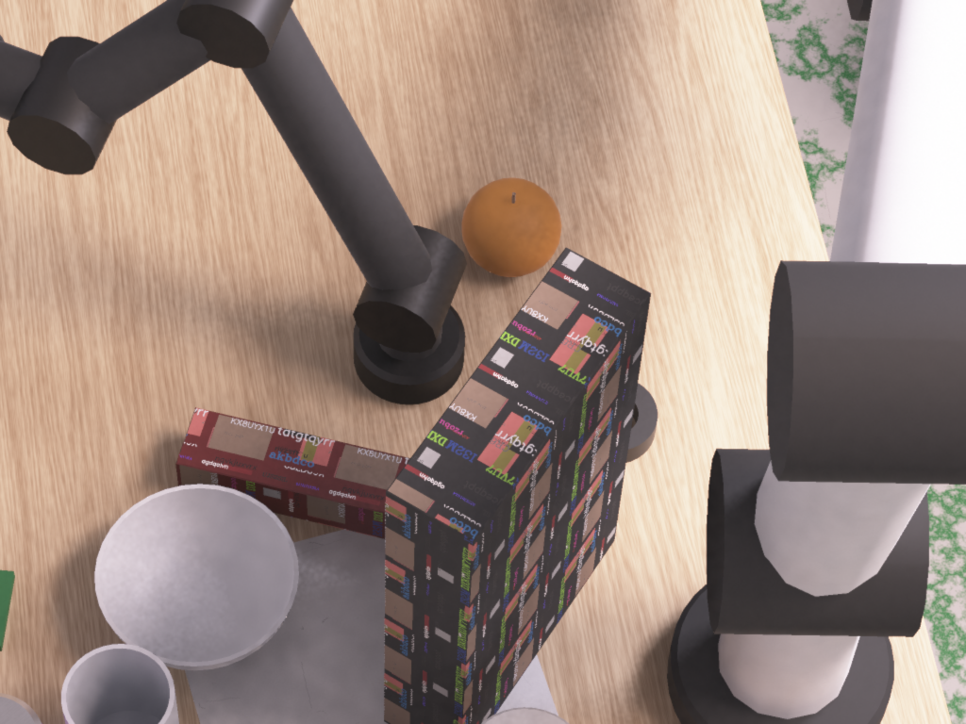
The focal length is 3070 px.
### Tell me the distance from the viewpoint to the bowl at <197, 576>.
2.01 m

### Depth estimate for the box at <511, 498>, please.
1.72 m

### At what distance from the camera does pixel <205, 420> appear?
2.04 m

### What is the distance between the camera and pixel <202, 477>?
2.03 m

### Estimate how far from the lens pixel <402, 648> is.
1.86 m

